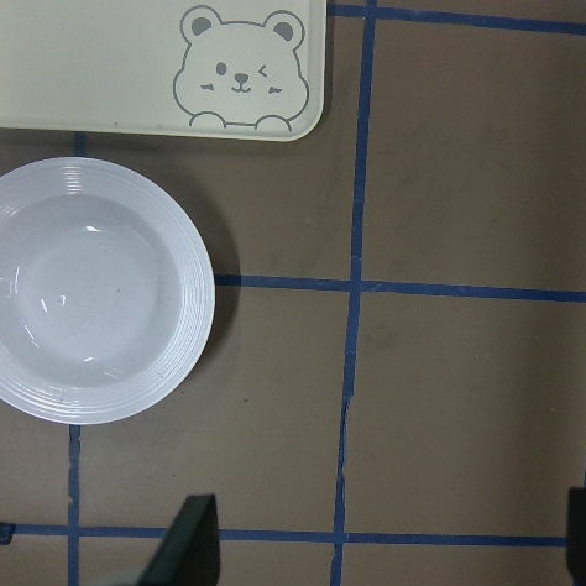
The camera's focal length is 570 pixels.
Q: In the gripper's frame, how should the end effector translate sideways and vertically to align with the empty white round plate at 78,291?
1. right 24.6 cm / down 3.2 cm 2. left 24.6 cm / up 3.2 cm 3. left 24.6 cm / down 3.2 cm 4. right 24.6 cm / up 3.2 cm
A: 2
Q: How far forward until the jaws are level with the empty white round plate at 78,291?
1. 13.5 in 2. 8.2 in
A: 1
